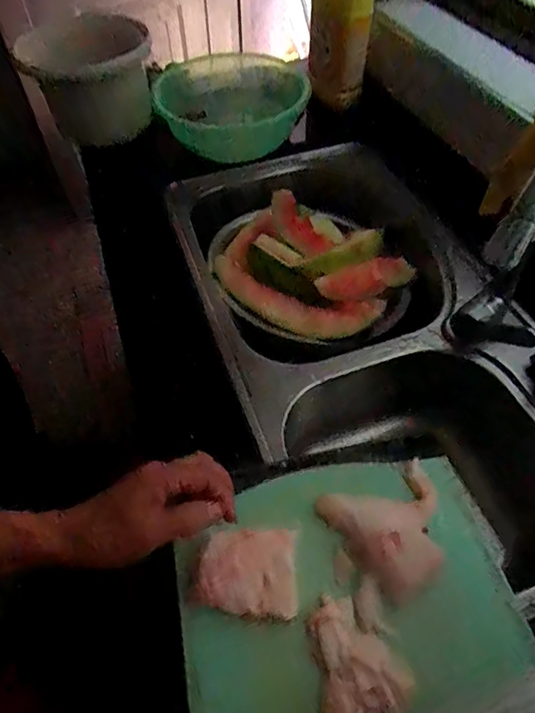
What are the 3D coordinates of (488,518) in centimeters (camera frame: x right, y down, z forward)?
(32.3, 23.7, 67.8)

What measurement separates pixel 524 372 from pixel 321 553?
14.62 inches

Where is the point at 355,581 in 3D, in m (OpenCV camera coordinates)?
(0.082, 0.209, 0.432)

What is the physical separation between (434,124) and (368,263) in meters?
0.396

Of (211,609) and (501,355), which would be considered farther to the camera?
(501,355)

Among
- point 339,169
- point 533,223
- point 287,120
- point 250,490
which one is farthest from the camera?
point 339,169

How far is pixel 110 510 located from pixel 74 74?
2.595 feet

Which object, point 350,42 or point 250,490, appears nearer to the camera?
point 250,490

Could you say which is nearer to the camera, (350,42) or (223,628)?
(223,628)

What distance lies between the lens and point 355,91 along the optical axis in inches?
35.60

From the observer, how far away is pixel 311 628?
40.7 cm

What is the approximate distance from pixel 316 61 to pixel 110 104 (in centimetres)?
42.3

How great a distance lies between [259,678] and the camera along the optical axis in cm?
38.5

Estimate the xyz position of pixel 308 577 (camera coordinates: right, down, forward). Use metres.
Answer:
(0.038, 0.204, 0.427)

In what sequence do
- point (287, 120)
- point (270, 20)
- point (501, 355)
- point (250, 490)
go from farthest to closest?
point (270, 20) → point (287, 120) → point (501, 355) → point (250, 490)

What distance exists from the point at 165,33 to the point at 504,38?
110.7 cm

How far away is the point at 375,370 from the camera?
0.649 m

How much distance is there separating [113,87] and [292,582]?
0.887 metres

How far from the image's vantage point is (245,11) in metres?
1.784

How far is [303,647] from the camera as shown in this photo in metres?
0.399

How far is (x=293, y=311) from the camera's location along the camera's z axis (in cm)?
78.8

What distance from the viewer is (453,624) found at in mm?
426

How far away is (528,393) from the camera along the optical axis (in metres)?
0.610
